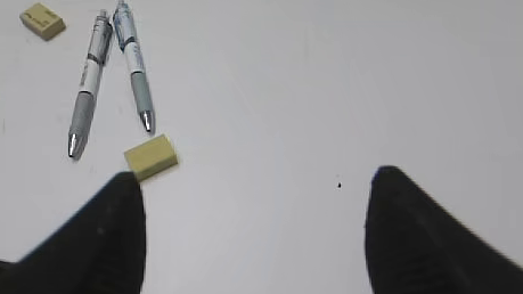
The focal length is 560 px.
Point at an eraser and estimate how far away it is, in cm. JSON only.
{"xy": [153, 157], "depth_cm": 36.3}
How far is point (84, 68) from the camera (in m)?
0.423
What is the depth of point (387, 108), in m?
0.389
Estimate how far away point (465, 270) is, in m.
0.081
